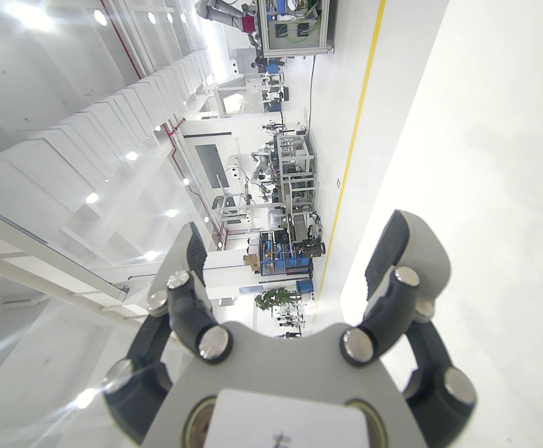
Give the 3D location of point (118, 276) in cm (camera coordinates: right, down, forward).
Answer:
(-433.0, 171.3, 483.7)

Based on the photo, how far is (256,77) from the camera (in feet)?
19.393

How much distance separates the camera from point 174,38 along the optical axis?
5.216 meters

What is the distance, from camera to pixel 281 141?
185.73 inches

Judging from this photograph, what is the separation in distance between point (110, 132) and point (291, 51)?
3315 millimetres

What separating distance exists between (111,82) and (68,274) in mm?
3814

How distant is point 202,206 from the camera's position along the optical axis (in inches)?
272.43

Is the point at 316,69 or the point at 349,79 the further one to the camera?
the point at 316,69

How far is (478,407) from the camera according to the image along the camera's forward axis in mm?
227

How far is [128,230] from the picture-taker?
454.3cm

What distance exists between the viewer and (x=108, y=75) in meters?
3.770

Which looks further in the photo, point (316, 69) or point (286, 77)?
point (286, 77)

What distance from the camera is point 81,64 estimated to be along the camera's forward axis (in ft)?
10.825

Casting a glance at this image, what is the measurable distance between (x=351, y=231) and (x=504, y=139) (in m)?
2.465

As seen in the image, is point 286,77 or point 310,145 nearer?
point 310,145

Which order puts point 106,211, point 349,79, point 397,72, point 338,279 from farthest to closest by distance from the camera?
point 106,211 > point 338,279 > point 349,79 > point 397,72

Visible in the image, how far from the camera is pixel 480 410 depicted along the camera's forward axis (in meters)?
0.225

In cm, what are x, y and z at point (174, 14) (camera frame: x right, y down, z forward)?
(-303.7, -520.9, 504.0)

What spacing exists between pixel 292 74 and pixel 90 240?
6.007 metres

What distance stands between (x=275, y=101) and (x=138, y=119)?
13.241ft

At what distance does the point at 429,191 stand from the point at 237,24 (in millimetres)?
3485

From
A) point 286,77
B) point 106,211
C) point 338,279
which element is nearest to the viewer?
point 338,279

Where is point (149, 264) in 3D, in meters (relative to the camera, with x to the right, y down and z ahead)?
(-3.837, 1.524, 5.215)
